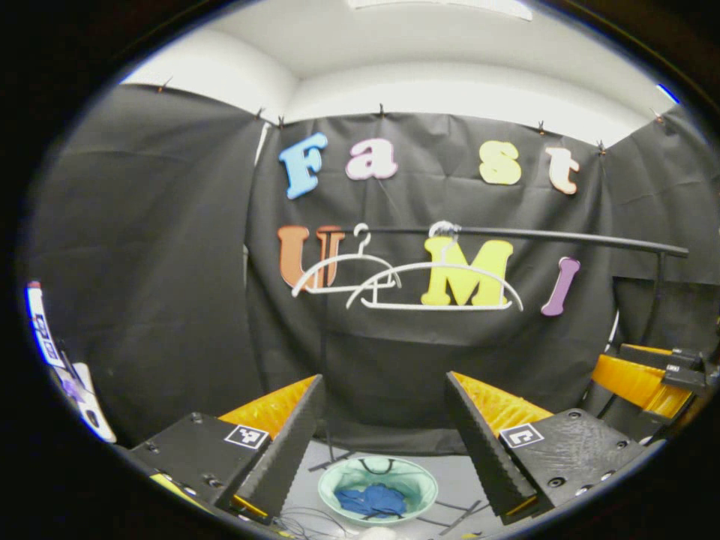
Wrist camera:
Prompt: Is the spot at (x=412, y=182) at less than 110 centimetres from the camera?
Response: Yep

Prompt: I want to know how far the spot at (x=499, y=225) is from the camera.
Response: 78.0 centimetres

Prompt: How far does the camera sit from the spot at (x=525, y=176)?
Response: 72.3 centimetres

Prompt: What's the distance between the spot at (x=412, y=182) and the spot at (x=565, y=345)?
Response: 97.4 centimetres

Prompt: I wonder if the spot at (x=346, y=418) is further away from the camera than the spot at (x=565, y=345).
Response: Yep

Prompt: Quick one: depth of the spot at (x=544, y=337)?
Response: 69.9 centimetres

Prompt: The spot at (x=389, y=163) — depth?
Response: 87.7 centimetres

